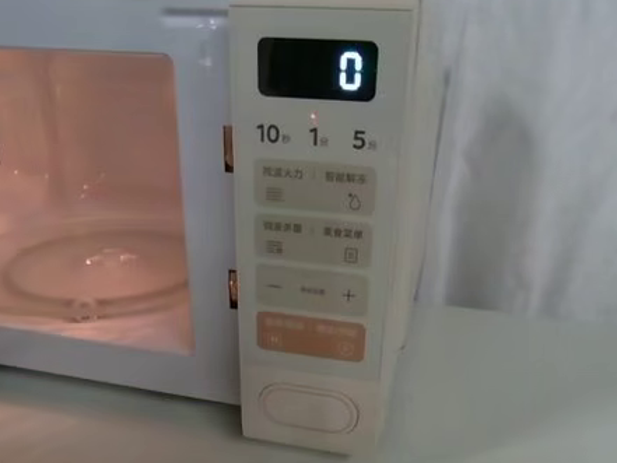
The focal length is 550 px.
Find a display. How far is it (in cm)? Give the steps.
Location: (297, 67)
Opposite edges: (260, 66), (377, 71)
Span in the image = √((377 - 260)² + (71 - 66)²) = 117 px
Real span ≈ 5.2 cm
Distance from the camera = focal length · real span / span in the image = 550 · 5.2 / 117 = 24.4 cm
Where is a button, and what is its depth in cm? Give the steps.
Location: (294, 406)
Opposite edges: (261, 400), (357, 416)
Span in the image = √((357 - 261)² + (416 - 400)²) = 97 px
Real span ≈ 5.6 cm
Distance from the camera = focal length · real span / span in the image = 550 · 5.6 / 97 = 31.8 cm
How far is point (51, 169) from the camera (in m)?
0.590
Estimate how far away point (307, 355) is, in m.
0.299
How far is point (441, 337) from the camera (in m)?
0.487
